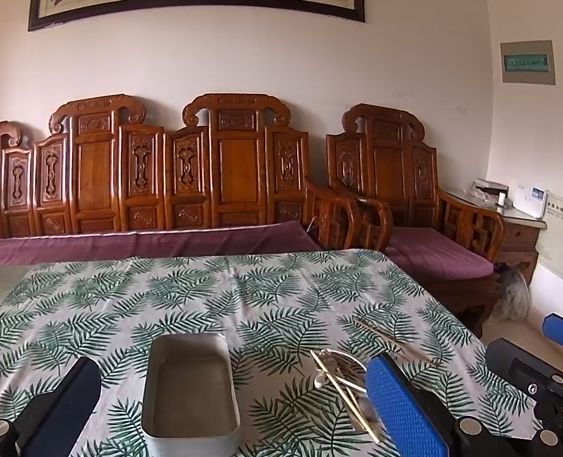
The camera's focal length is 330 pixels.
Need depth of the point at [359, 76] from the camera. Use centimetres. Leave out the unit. 164.5
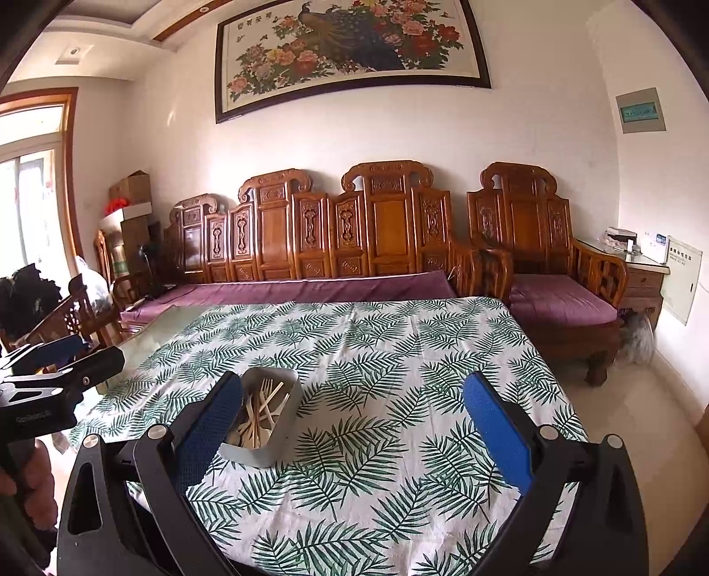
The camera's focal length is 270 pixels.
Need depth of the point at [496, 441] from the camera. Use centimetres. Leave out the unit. 8.1
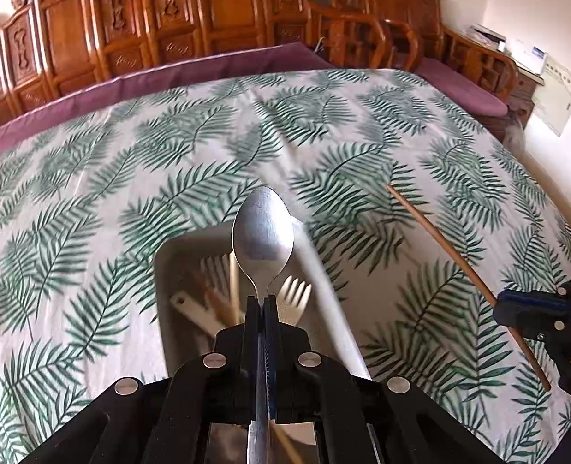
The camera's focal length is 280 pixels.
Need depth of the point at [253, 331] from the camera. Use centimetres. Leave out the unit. 9.7
